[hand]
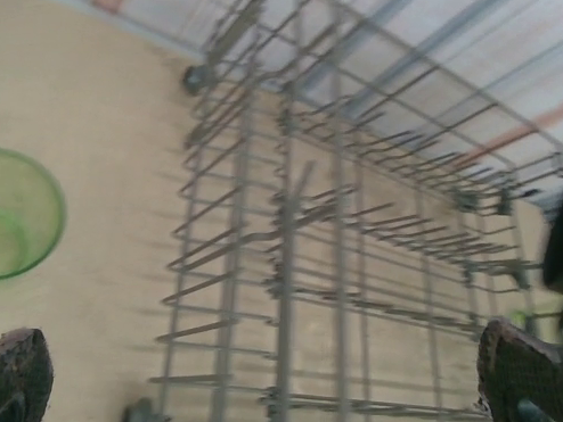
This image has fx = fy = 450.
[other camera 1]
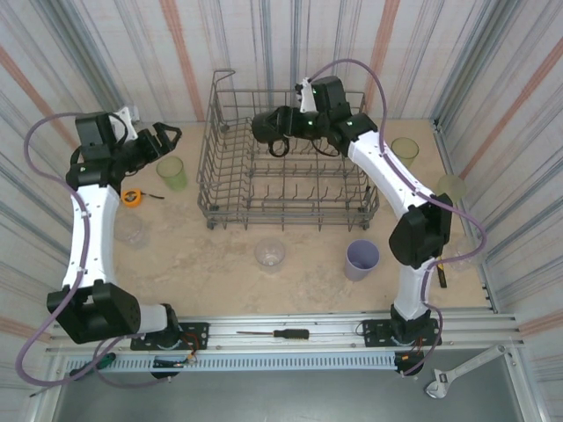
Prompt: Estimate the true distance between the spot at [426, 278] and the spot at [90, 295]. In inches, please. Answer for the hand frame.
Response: 17.3

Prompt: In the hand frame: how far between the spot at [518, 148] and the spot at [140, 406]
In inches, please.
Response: 27.6

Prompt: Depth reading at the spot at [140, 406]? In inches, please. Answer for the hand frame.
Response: 12.9

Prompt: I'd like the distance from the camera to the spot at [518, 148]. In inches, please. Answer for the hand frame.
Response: 29.7

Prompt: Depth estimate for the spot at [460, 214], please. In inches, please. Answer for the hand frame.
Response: 27.9

